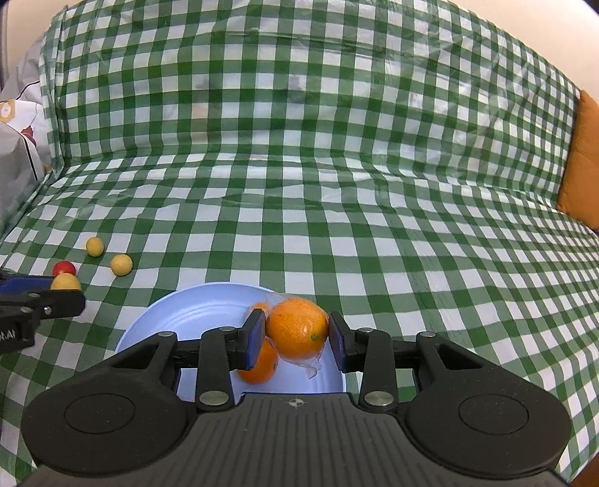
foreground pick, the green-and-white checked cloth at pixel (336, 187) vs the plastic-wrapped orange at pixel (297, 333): The plastic-wrapped orange
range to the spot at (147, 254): 0.32 m
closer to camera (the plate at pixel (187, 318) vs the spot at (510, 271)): The plate at pixel (187, 318)
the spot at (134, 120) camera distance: 0.45 m
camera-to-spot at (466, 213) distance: 0.47 m
